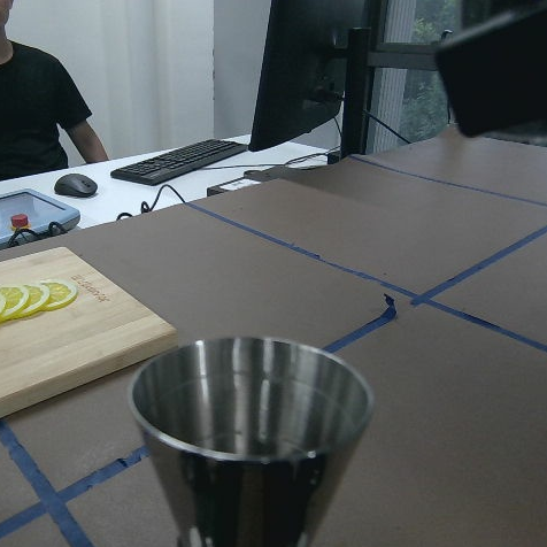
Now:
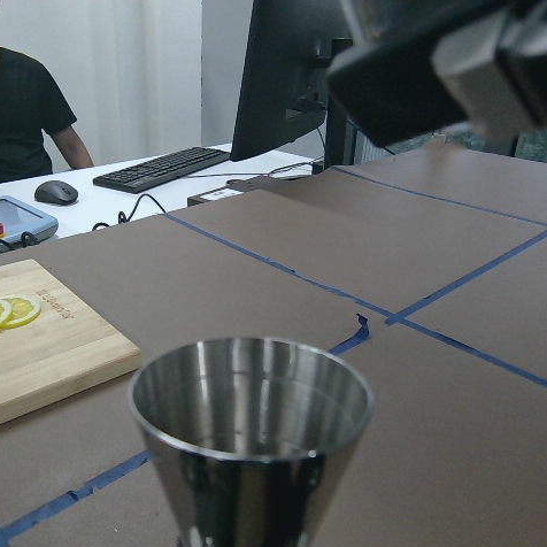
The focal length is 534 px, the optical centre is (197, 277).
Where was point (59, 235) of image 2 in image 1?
[81, 225]
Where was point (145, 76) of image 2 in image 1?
[157, 70]
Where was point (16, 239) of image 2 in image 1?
[43, 229]
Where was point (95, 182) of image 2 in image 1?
[113, 174]
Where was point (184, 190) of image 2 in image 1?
[202, 181]
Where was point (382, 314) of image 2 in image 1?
[407, 295]
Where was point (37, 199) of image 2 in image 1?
[57, 192]
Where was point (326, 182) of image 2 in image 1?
[345, 171]
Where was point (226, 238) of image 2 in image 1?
[250, 225]
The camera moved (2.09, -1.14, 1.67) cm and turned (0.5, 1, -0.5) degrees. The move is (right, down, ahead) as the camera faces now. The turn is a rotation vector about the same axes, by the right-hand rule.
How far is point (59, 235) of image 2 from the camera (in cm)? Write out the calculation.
In image 1: (81, 225)
Lens distortion: small
With the camera's turn undone = (81, 225) rotated by (-0.5, -1, 0.5) degrees = (72, 228)
Shift in x = 72 - 59 = 13 px
Pixels from centre = 72 - 197 = -125 px
Depth = (focal length · move right - pixels from centre · move ahead) / shift = (534 · 2.09 - (-125) · 1.67) / 13 = (1116.06 - (-208.75)) / 13 = 1324.81 / 13 = 101.9 cm
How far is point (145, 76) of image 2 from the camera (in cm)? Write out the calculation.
In image 1: (157, 70)
Lens distortion: small
With the camera's turn undone = (157, 70) rotated by (-0.5, -1, 0.5) degrees = (150, 75)
Shift in x = 150 - 145 = 5 px, too small to triangulate
Depth by eye ≈ 256.3 cm
